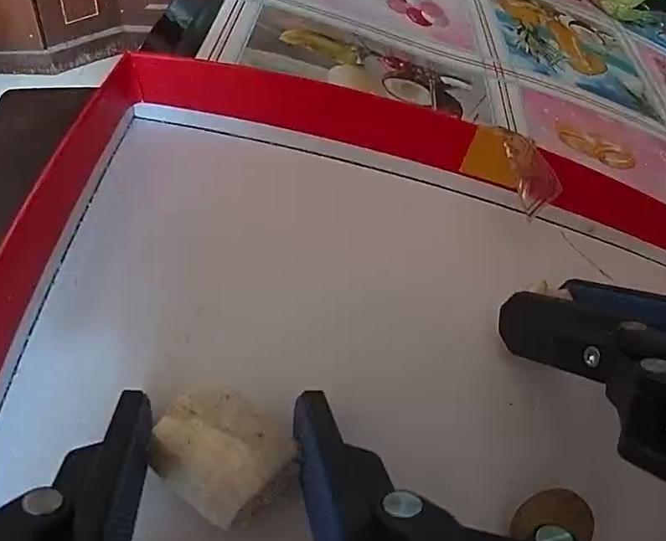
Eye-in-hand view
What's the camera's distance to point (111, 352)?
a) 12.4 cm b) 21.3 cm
a)

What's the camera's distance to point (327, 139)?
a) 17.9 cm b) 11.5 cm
a)

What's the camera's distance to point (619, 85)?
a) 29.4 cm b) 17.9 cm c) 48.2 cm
a)

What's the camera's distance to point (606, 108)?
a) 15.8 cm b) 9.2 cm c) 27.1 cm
c)

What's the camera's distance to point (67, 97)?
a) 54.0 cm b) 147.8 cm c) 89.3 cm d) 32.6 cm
a)

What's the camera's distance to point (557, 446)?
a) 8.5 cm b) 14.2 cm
b)

